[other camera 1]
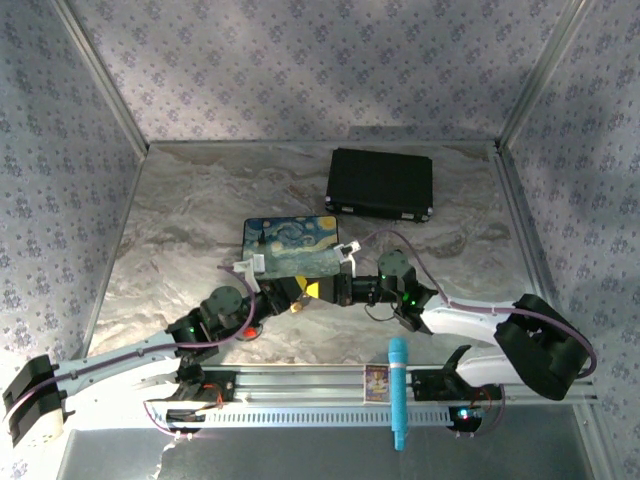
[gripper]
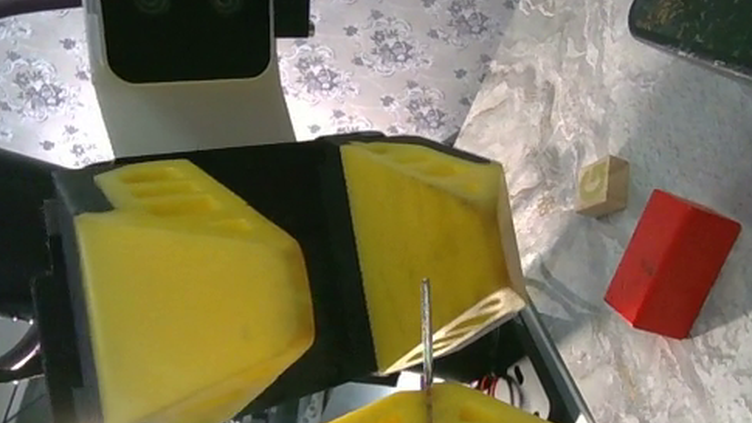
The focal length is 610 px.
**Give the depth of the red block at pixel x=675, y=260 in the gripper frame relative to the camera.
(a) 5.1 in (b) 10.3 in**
(b) 10.3 in

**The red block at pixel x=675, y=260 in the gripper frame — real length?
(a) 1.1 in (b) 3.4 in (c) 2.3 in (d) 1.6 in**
(c) 2.3 in

